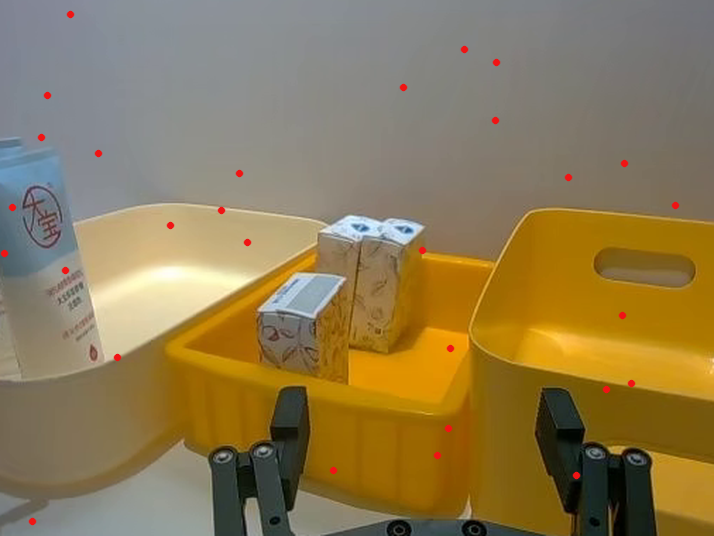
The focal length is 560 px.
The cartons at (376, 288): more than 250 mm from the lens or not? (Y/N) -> Y
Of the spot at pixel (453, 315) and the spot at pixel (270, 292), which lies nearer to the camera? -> Going with the spot at pixel (270, 292).
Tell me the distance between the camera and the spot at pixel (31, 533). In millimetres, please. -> It's about 291 mm away.
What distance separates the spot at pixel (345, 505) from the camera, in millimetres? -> 304 mm, roughly.
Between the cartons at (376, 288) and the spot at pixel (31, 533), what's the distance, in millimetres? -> Around 268 mm.
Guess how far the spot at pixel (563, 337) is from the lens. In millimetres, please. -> 484 mm.
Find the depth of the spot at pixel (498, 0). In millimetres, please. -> The depth is 447 mm.
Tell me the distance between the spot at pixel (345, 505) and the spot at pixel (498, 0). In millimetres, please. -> The distance is about 394 mm.
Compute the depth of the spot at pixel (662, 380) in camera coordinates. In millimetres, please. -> Maybe 427 mm.
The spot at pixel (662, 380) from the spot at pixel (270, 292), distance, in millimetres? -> 318 mm
